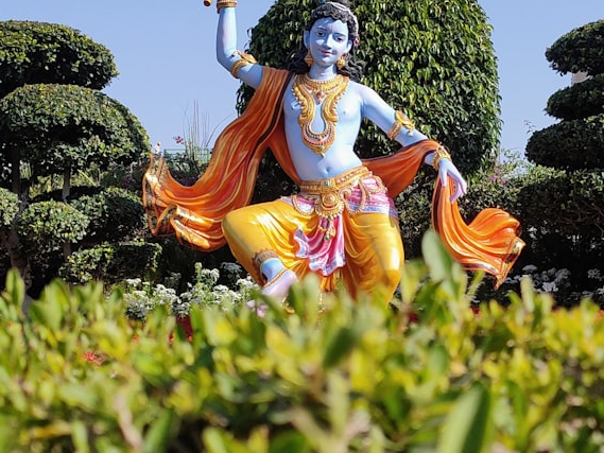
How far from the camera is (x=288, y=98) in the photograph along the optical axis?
224 inches

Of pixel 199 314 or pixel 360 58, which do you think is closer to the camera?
pixel 199 314

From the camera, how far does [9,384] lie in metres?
1.35

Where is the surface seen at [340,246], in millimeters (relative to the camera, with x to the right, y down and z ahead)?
(243, 128, 5517)

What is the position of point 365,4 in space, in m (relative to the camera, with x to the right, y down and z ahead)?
(0.58, -2.02, 7.97)

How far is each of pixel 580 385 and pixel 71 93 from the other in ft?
24.7

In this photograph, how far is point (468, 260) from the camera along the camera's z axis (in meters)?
5.80

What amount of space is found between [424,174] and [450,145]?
0.50m

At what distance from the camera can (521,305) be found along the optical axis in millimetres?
1587

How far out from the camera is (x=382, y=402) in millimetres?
1169

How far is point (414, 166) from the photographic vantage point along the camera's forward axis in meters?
5.80

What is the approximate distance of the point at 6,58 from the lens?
8.59 metres

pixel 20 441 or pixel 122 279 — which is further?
pixel 122 279

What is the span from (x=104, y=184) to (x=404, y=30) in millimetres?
5258

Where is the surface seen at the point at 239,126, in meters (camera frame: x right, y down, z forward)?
(-0.43, -0.69, 6.06)

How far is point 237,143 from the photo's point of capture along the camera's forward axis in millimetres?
6092

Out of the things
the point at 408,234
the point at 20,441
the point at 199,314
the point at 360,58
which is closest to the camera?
the point at 20,441

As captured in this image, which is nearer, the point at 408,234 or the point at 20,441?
the point at 20,441

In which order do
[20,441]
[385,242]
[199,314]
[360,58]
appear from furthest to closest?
[360,58] → [385,242] → [199,314] → [20,441]

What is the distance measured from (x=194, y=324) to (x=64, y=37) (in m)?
7.76

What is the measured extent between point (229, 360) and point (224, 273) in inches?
312

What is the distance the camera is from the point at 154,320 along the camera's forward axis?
1757mm

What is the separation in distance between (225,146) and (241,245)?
1012 millimetres
